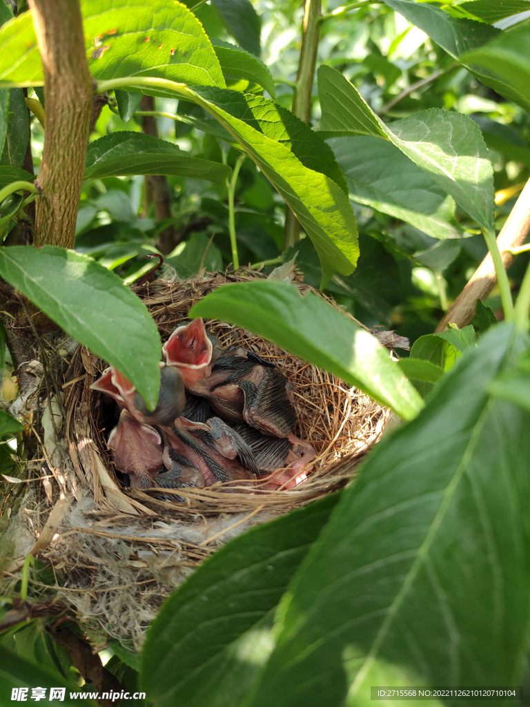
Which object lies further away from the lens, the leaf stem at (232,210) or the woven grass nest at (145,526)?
the leaf stem
